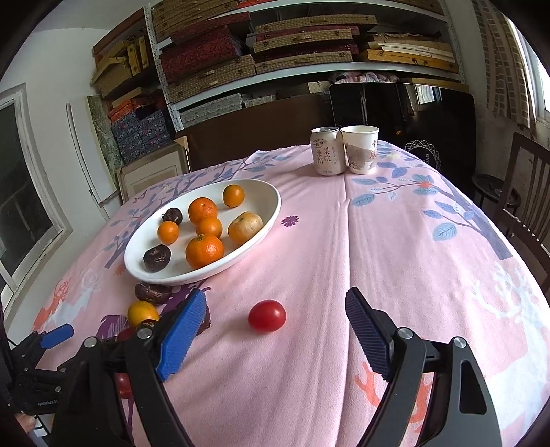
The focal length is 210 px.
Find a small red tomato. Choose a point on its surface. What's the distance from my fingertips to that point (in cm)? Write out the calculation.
Where the fingertips would meet: at (278, 293), depth ~ 12.9 cm
Small red tomato: at (268, 315), depth ~ 16.1 cm
Ahead = object depth - fingertip depth = 16.1 - 12.9 = 3.2 cm
Right of the fingertips ~ -0.8 cm
Down from the fingertips ~ 2.8 cm
Total distance = sqrt(ahead**2 + right**2 + down**2) = sqrt(3.2**2 + (-0.8)**2 + 2.8**2) = 4.3 cm
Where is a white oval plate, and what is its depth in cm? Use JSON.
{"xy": [262, 197], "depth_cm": 33.5}
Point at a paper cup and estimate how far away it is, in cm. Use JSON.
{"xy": [360, 138], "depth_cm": 31.7}
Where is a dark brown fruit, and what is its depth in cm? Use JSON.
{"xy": [155, 258], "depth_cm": 24.8}
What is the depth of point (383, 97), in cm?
80.6
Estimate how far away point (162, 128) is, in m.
1.145
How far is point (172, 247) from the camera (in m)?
0.303
